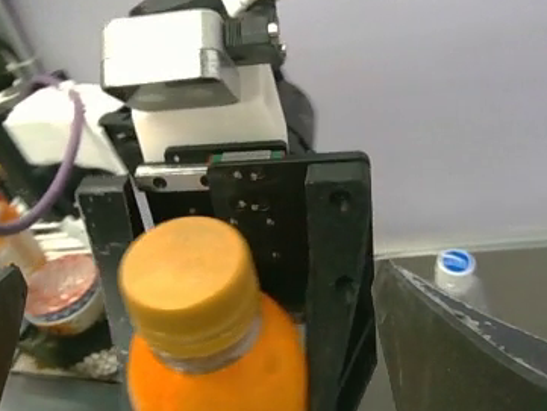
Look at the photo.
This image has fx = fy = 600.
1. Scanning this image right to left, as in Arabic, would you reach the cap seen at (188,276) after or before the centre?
after
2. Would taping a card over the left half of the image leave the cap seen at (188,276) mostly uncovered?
no
